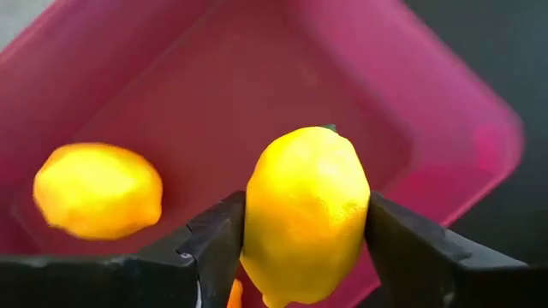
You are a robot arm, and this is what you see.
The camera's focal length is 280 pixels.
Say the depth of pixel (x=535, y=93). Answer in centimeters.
around 16.5 cm
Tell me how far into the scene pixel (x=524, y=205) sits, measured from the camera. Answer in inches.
around 6.4 in
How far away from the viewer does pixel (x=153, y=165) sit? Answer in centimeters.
around 18.0 cm
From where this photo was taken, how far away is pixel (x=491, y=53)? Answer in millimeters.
around 168 mm
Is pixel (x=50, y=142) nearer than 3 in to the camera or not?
no
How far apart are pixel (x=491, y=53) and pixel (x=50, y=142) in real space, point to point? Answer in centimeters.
around 28.9 cm
